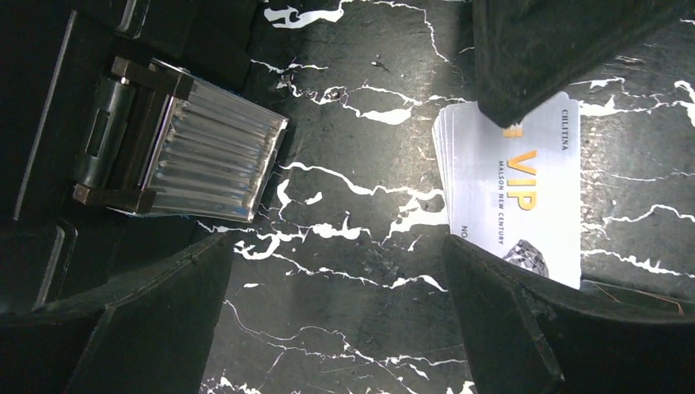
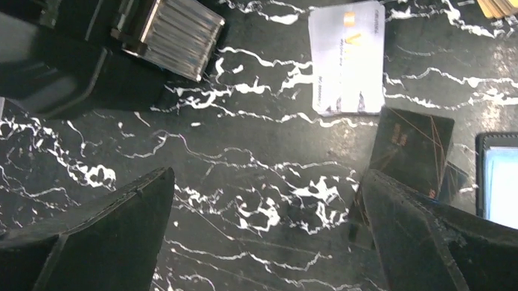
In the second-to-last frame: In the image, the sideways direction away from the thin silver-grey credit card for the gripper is left.
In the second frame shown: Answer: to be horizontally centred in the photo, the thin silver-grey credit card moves left.
